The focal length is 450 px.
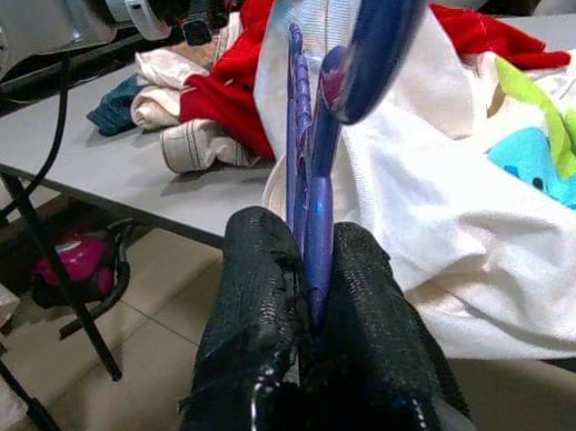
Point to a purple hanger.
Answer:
(384, 12)

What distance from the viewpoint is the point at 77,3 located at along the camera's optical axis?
0.764ft

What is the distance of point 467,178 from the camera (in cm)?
22.6

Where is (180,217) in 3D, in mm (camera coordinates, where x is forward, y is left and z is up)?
(409, 99, -1)

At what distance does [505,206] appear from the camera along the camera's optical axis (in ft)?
0.703

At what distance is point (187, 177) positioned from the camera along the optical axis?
0.474 m

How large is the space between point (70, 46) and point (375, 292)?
256 mm

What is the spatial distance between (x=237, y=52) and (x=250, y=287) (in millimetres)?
468

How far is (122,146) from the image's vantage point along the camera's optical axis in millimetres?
596

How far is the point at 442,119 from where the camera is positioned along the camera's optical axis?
33.6 cm

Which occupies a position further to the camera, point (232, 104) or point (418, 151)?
point (232, 104)

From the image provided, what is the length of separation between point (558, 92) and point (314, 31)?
1.023ft

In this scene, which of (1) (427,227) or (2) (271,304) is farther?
(1) (427,227)

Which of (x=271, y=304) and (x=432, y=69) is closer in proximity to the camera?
(x=271, y=304)

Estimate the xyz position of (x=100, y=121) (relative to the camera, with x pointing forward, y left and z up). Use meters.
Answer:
(0.637, 0.274, 0.138)

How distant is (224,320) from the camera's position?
64mm

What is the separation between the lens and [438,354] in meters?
0.065
